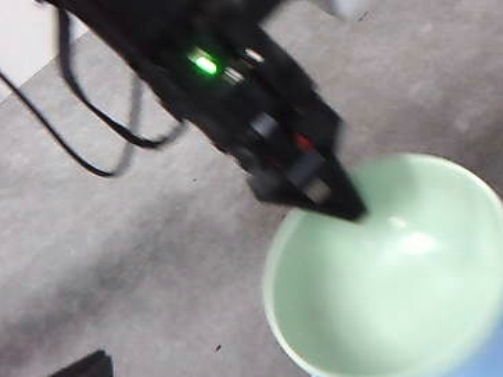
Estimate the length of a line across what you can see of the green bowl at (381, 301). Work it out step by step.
Actual size ≈ 13.4 cm
Edges: (284, 348), (501, 204)
Size in the image = √((501 − 284)² + (348 − 204)²) = 260 px
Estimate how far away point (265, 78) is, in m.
0.299
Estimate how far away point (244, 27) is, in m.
0.288
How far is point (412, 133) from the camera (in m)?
0.538
